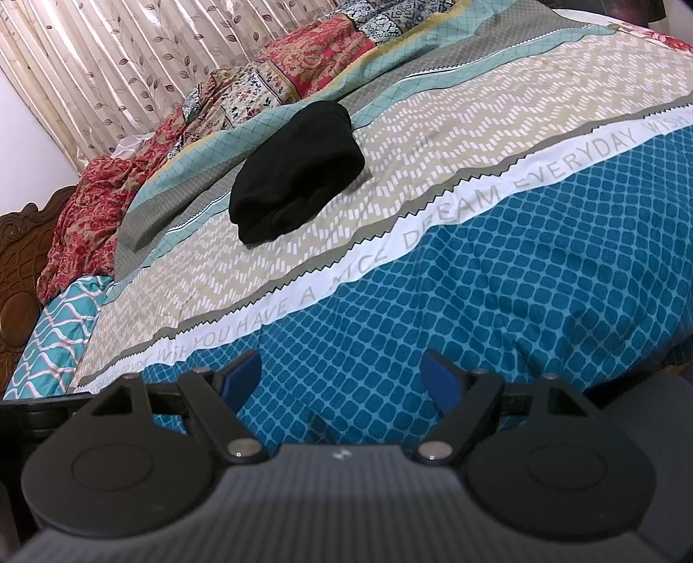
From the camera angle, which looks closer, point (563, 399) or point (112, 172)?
point (563, 399)

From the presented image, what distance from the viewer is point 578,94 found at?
23.4 centimetres

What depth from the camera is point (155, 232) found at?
684 mm

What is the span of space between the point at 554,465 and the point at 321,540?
46 mm

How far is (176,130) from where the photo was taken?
2.630 feet

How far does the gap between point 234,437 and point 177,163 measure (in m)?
0.743

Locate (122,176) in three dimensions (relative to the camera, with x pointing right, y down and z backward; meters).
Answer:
(-0.758, -0.361, -0.869)

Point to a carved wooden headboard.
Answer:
(21, 268)

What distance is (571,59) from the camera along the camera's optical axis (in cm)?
27.6

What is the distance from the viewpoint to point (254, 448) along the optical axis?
57mm

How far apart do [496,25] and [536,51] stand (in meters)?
0.231

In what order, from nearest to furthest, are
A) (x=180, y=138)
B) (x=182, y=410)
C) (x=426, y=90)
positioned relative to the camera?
1. (x=182, y=410)
2. (x=426, y=90)
3. (x=180, y=138)

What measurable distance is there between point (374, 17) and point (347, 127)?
48.2 centimetres

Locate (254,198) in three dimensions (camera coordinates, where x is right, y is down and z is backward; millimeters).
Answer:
(-96, -89, -328)

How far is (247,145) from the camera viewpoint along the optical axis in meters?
0.575

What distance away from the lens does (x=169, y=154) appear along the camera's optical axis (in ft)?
2.457

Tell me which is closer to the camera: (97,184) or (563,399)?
(563,399)

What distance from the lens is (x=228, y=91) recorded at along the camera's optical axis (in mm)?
708
